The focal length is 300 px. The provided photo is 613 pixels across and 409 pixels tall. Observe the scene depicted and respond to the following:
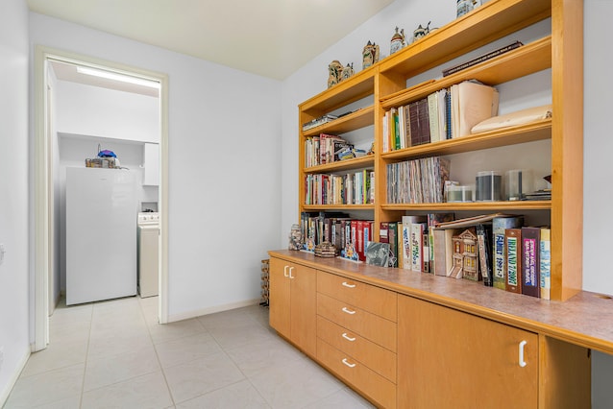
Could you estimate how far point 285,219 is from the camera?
355 centimetres

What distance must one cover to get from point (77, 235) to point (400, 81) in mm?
3883

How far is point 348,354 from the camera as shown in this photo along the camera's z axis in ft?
6.02

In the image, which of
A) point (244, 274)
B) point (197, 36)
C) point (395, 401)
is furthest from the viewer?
point (244, 274)

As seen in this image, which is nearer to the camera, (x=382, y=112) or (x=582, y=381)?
(x=582, y=381)

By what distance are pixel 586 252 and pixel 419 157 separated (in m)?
1.03

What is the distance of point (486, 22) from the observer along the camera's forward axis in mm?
1524

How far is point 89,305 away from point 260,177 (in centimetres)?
253

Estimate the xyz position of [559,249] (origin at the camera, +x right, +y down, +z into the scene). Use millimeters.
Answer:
(1040, 183, 1220)

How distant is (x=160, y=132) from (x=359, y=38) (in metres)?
2.05

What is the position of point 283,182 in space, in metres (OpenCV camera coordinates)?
(-0.27, -0.26, 3.60)

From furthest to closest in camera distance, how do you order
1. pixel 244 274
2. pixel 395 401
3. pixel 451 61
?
1. pixel 244 274
2. pixel 451 61
3. pixel 395 401

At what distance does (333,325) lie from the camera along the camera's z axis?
6.42 feet

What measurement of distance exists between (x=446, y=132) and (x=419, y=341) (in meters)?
1.13

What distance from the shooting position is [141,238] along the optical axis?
3801 millimetres

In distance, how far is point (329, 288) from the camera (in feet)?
6.56

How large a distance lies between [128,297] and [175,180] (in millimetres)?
1904

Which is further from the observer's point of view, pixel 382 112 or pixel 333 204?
pixel 333 204

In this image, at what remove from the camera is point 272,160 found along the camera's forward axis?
3.58m

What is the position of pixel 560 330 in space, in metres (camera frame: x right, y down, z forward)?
(0.82, 0.41, 0.96)

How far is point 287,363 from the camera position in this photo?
219cm

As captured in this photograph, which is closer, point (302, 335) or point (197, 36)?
point (302, 335)

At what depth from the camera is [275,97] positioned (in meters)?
3.61
